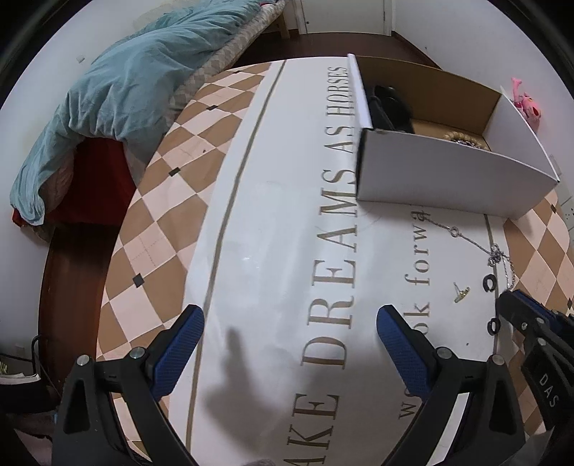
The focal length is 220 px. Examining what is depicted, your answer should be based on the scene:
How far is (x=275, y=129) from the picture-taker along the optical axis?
20.4 centimetres

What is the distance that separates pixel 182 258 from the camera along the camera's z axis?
0.546ft

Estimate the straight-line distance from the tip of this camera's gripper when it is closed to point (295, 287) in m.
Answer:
0.015

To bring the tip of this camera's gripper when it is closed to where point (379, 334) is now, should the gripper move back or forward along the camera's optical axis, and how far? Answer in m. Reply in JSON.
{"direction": "back", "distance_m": 0.025}

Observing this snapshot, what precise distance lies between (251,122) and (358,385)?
26.2 cm

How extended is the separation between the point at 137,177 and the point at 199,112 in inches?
6.97

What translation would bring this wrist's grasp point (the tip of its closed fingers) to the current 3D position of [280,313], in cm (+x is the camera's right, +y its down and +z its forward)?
(-0.5, 1.1, 0.8)

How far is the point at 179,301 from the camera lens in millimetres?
153

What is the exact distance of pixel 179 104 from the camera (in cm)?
32.8

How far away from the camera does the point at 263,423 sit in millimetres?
110

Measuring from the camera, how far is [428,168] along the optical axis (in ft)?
0.354

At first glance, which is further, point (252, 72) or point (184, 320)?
point (252, 72)

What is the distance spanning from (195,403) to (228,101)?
0.337 meters

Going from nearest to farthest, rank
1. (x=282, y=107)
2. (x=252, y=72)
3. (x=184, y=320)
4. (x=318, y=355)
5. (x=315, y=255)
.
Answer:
1. (x=184, y=320)
2. (x=318, y=355)
3. (x=315, y=255)
4. (x=282, y=107)
5. (x=252, y=72)

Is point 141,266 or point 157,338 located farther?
point 141,266

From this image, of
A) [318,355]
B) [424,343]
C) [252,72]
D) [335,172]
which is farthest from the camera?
[252,72]

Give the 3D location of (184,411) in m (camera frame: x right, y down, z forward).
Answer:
(-0.079, 0.128, 0.118)

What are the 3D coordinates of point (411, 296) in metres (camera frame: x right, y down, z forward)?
(0.081, 0.035, 0.126)

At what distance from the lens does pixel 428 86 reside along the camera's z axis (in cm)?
13.9

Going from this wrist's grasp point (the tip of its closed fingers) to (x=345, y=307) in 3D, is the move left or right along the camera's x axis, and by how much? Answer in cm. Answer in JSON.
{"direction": "right", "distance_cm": 3.7}

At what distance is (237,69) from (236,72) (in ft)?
0.060

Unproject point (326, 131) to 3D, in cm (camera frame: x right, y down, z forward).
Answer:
(3.7, -10.9, 19.2)

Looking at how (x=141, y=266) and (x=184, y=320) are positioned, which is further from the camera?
(x=141, y=266)

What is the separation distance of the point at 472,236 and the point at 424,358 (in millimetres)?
127

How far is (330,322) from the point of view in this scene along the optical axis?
0.429ft

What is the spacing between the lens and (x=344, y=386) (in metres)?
0.113

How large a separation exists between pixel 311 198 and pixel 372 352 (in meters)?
0.119
